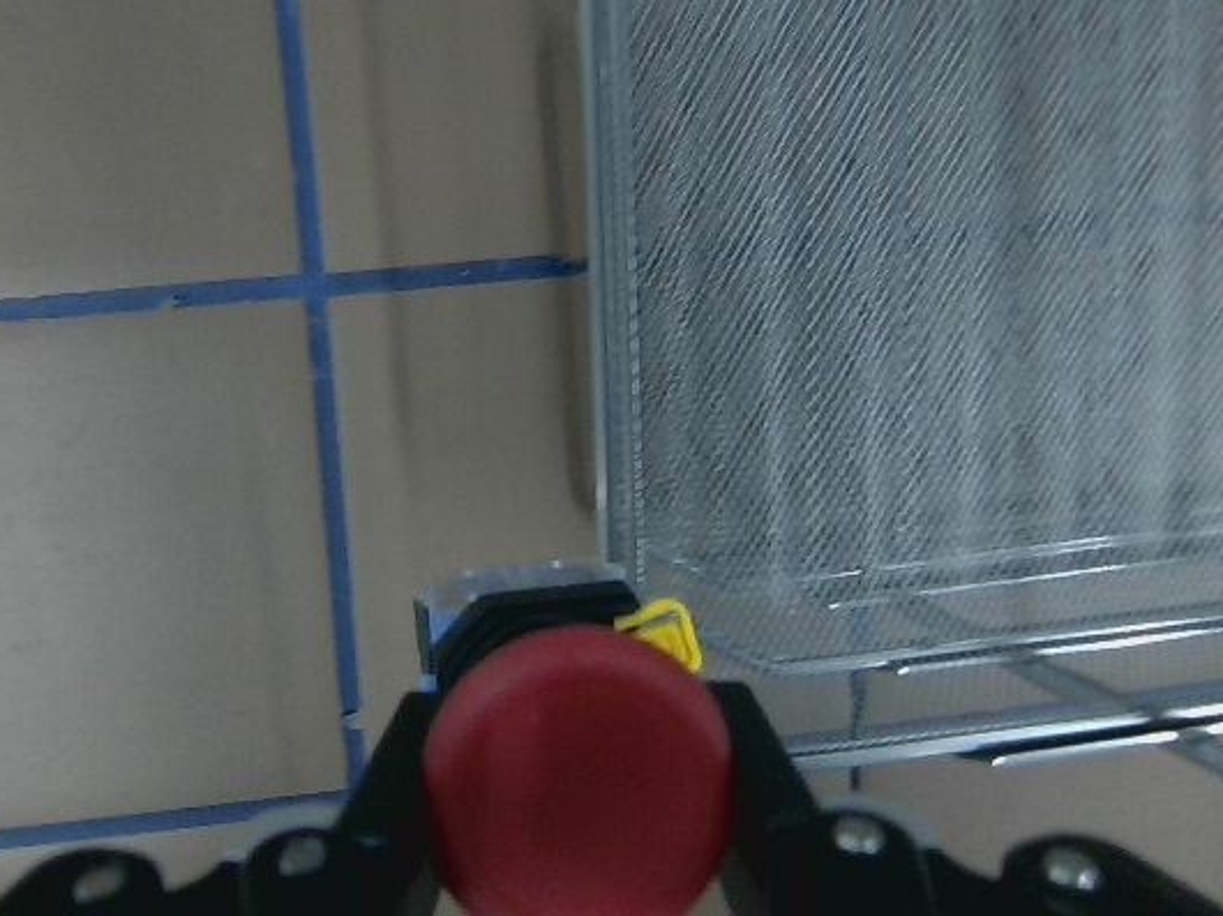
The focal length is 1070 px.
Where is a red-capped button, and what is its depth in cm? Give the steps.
Pixel: (580, 748)
Opposite edges: (425, 770), (730, 770)
Span in the image = 730 − 425 = 305 px
Physical span ≈ 3.8 cm
Distance from the camera = focal length × physical span / span in the image = 1070 × 3.8 / 305 = 13.3 cm
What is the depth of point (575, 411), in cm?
47.8
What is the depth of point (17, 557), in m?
0.469
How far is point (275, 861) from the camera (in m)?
0.111
